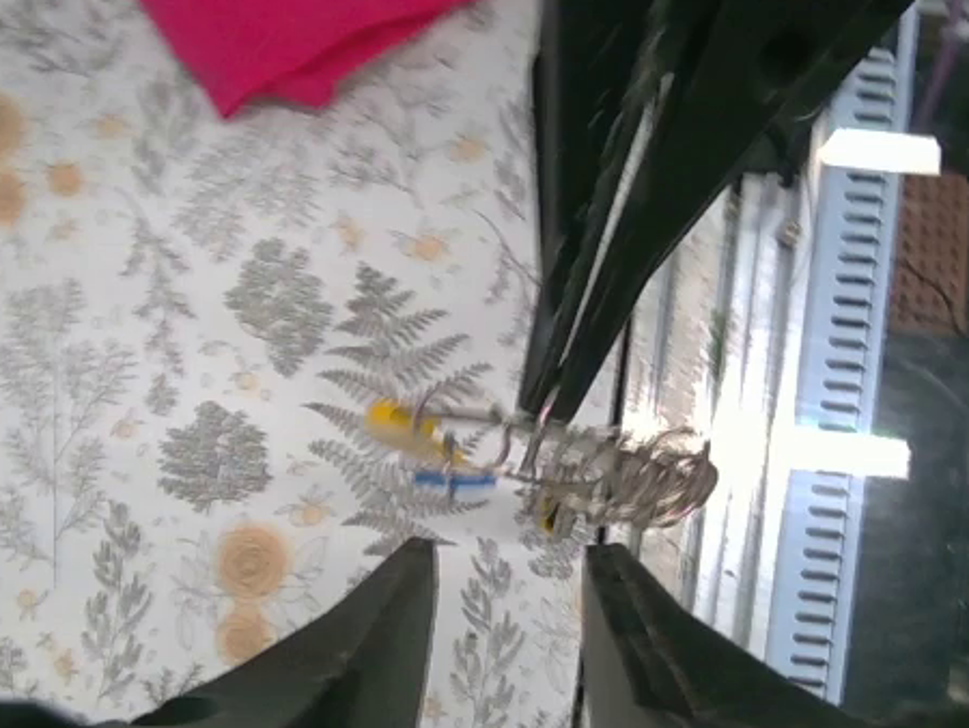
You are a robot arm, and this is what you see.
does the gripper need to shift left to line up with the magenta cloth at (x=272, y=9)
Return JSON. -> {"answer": true}
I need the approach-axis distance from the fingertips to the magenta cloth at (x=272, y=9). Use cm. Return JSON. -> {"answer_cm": 37.3}
